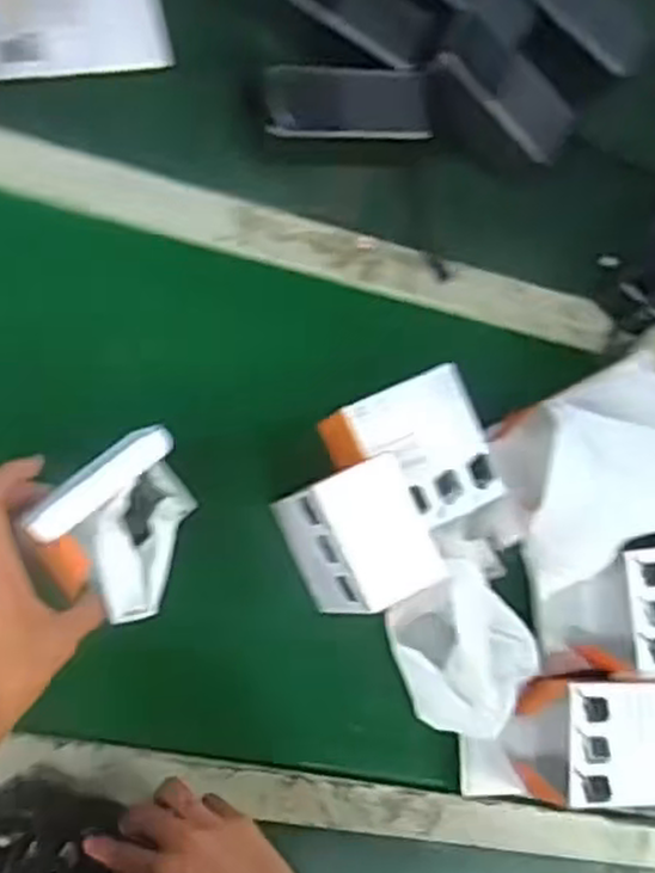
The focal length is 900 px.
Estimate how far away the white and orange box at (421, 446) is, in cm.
71.5
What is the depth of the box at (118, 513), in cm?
55.0
